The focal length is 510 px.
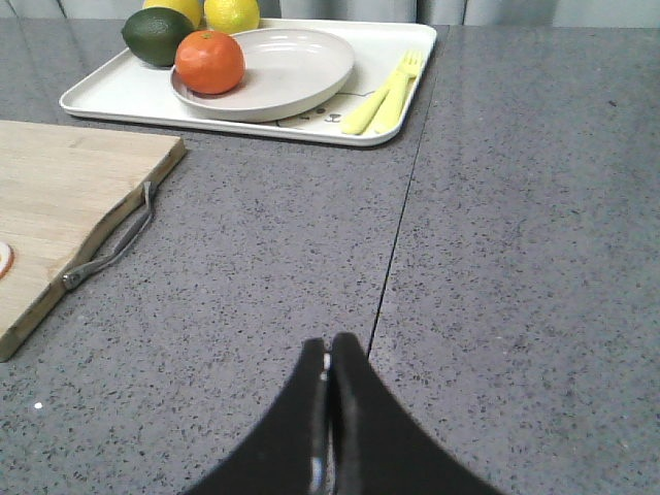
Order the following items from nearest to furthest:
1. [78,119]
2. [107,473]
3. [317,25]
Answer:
[107,473] < [78,119] < [317,25]

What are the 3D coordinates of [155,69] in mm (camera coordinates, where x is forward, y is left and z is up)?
(622, 209, 201)

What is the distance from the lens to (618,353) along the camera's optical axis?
28.9cm

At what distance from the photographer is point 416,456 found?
6.8 cm

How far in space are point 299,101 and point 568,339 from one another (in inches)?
12.20

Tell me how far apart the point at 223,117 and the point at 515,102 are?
0.938ft

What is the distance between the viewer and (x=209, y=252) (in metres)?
0.379

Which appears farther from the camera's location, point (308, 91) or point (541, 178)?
point (308, 91)

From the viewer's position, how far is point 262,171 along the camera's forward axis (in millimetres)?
452

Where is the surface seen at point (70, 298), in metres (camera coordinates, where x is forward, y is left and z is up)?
(0.354, 0.177, -0.044)

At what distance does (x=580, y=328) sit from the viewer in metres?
0.304

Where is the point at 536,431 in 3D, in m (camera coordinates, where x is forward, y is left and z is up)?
(0.260, -0.106, -0.099)

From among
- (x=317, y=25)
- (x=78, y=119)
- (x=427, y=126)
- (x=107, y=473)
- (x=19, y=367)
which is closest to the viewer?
(x=107, y=473)

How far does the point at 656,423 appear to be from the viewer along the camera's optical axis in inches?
10.15

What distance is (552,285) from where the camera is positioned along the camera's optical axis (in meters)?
0.330

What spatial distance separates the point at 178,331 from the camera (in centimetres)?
32.6

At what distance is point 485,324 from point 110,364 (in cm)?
23.0

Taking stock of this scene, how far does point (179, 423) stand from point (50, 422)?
0.075 metres

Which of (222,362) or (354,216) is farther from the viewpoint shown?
(354,216)

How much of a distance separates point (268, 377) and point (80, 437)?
10.5 centimetres

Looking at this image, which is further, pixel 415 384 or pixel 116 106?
pixel 116 106

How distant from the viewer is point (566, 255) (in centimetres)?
34.8

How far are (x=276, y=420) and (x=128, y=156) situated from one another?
0.423m
